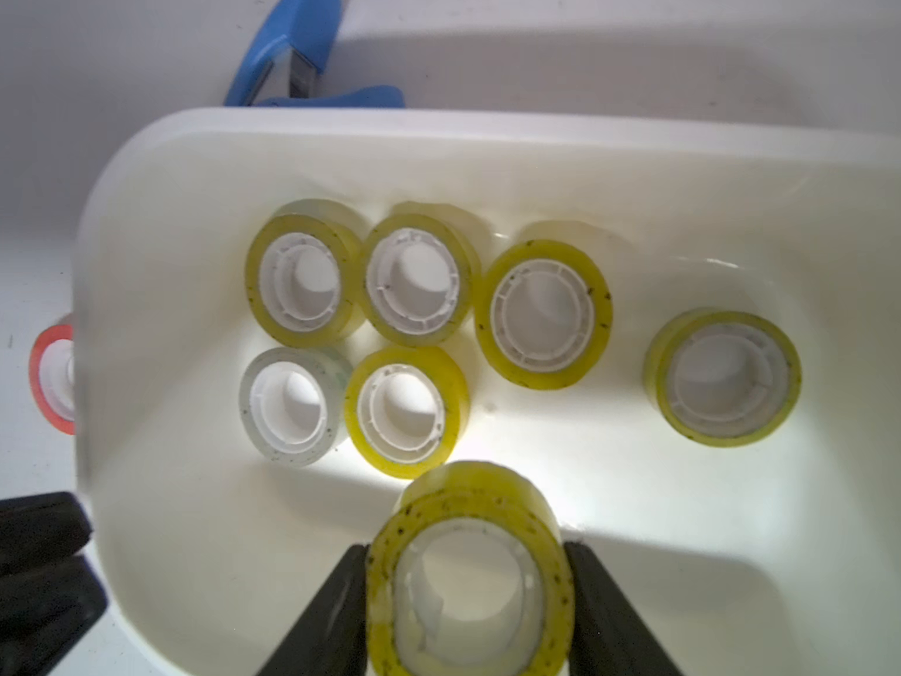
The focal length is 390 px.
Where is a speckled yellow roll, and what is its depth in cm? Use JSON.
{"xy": [469, 497], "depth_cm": 8.0}
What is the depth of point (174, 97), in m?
0.181
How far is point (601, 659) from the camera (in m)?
0.068
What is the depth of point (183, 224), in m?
0.141
